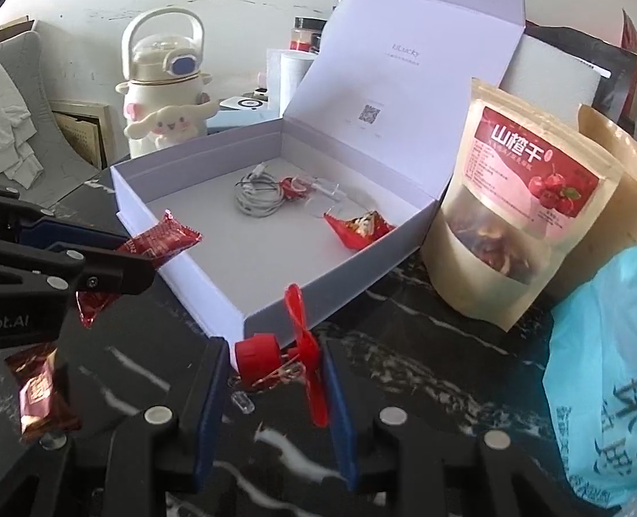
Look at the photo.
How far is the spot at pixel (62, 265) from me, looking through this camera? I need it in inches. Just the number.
3.7
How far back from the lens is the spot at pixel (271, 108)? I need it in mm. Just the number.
522
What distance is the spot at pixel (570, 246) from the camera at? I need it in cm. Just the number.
22.7
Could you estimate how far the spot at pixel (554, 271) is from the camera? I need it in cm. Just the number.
24.5
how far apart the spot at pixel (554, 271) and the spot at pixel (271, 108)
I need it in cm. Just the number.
45.6
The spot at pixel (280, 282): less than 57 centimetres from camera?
yes
